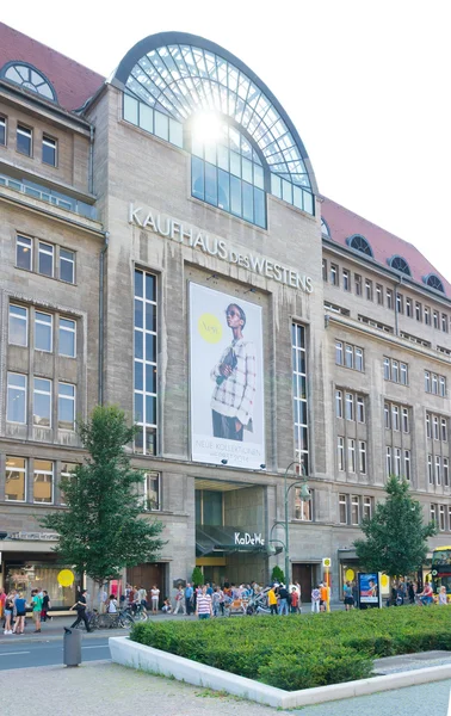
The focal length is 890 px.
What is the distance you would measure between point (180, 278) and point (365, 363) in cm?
2005

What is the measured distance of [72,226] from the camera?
4416cm

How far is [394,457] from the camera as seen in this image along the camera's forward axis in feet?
217

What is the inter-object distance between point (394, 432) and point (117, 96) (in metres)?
32.9

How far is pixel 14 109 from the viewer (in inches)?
1780

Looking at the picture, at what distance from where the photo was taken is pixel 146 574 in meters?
45.3

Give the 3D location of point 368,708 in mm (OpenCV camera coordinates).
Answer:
(2071, 5087, 12875)

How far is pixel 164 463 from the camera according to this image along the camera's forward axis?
46.0 metres

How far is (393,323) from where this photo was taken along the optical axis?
235 ft

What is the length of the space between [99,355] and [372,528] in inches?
773

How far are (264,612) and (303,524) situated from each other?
15.7m

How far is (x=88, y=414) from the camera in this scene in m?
43.6

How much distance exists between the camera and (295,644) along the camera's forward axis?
15.8 metres

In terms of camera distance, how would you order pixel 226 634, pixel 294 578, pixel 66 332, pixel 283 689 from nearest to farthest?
pixel 283 689
pixel 226 634
pixel 66 332
pixel 294 578

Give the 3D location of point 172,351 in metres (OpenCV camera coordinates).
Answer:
(-2.87, -0.35, 47.88)

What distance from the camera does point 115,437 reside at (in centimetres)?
3672

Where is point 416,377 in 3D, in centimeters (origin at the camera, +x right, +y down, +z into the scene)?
(1516, 156, 7019)

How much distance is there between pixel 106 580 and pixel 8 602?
14.8 feet

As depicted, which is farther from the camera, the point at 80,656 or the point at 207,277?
the point at 207,277

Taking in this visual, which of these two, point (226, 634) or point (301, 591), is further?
point (301, 591)

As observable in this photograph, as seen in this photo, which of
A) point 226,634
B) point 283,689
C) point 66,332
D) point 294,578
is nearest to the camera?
point 283,689

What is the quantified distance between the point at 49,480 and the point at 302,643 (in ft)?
89.0

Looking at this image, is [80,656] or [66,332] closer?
[80,656]
